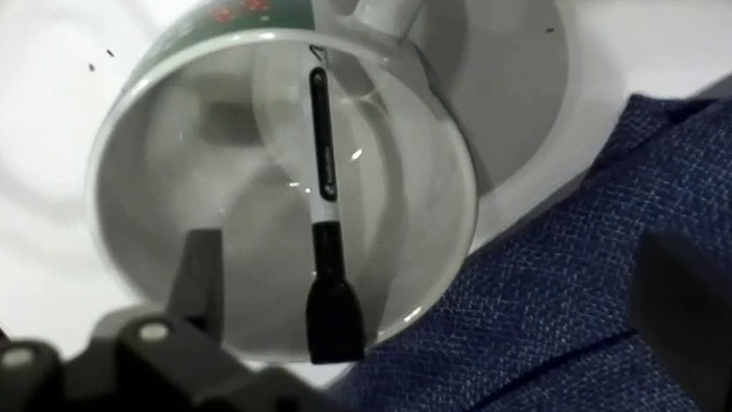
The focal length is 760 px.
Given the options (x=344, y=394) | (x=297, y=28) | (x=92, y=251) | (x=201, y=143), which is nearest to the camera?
(x=297, y=28)

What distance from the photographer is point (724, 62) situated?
319mm

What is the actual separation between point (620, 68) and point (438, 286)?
12.6 centimetres

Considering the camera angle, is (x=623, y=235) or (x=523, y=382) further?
(x=523, y=382)

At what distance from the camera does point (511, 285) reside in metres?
0.346

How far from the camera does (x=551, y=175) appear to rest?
34.1cm

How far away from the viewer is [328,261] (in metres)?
0.284

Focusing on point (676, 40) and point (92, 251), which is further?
point (92, 251)

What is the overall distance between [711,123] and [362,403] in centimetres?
19.1

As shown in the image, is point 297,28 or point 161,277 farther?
point 161,277

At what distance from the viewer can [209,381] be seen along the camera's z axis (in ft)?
0.323

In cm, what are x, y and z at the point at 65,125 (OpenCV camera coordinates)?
(-12.7, -3.4, 31.0)

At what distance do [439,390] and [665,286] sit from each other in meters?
0.211

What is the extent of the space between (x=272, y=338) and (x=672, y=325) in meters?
0.166

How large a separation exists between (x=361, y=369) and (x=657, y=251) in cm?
23.6

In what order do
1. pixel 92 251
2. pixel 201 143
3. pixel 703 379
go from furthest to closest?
pixel 92 251 > pixel 201 143 > pixel 703 379

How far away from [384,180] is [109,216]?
0.109 metres

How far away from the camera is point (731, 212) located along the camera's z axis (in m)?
0.309

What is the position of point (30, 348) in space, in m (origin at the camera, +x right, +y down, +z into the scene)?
(-0.048, 0.020, 0.105)

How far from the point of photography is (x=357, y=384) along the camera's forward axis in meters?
0.372

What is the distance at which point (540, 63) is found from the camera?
31.2cm

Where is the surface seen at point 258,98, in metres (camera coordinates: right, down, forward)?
(-0.044, -0.044, 0.306)

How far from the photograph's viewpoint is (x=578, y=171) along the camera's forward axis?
1.120 feet
